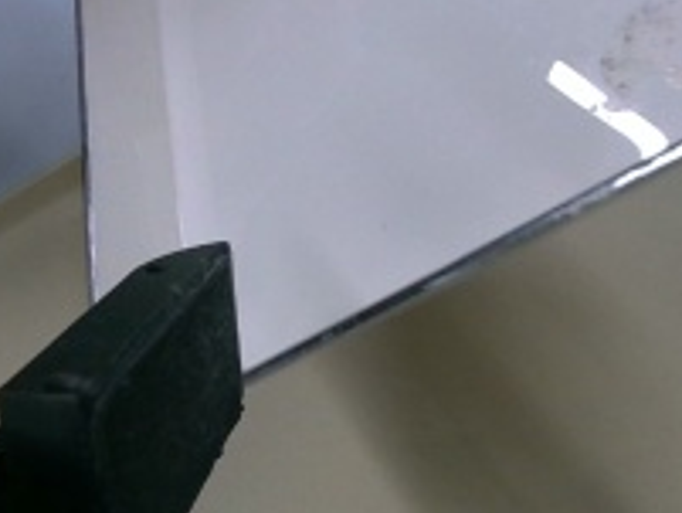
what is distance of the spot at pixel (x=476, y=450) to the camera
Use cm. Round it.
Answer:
About 19 cm
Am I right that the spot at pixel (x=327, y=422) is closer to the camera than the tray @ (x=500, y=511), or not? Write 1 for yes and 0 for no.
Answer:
0
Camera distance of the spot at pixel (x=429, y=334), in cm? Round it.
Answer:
About 21 cm
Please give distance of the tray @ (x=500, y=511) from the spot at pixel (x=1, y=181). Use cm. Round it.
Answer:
About 23 cm
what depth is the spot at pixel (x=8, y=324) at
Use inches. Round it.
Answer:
About 10 in
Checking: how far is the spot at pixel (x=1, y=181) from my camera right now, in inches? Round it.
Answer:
About 12 in
